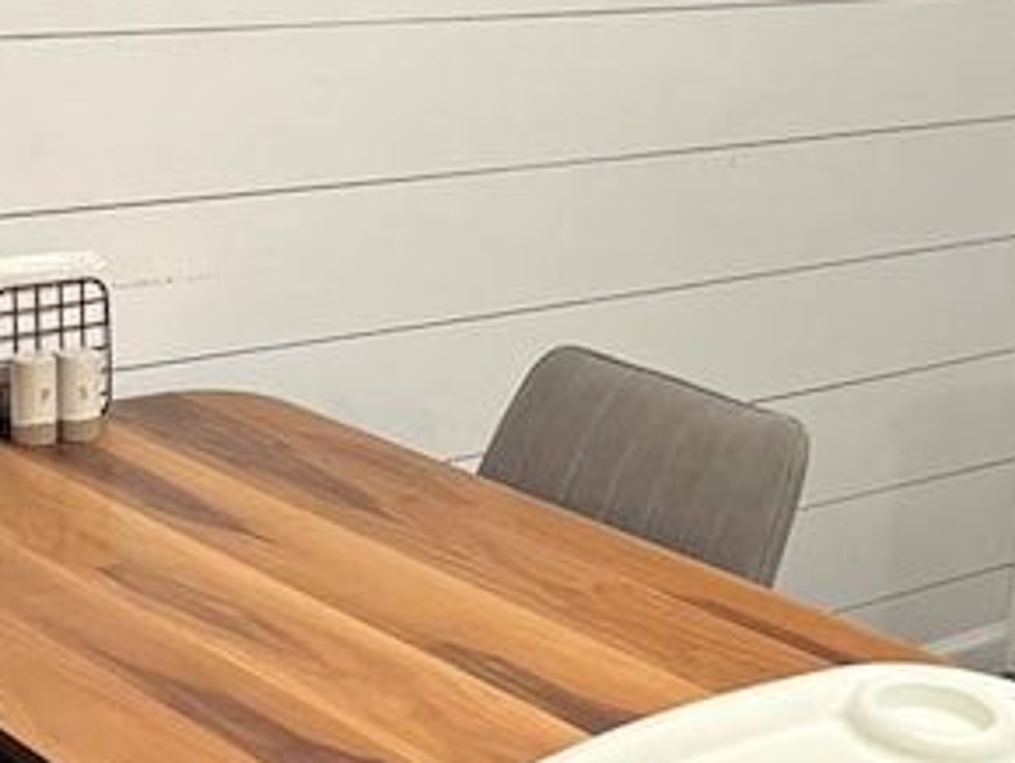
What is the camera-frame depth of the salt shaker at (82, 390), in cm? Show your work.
Edge pixels: (80, 347), (84, 443)
Physical span parallel to the image plane ~ 9.7 cm
Apparent span = sqrt((84 - 80)**2 + (443 - 347)**2) = 96 px
Focal length ~ 2300 px
Depth = focal length * physical span / apparent span = 2300 * 9.7 / 96 = 232.4 cm
